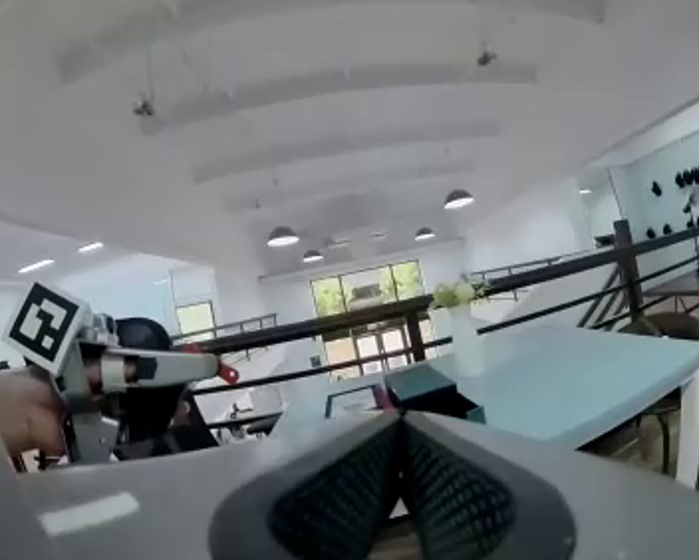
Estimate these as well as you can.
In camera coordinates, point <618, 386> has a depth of 0.5 m.
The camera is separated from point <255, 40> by 2.6 m.
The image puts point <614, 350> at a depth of 0.7 m.
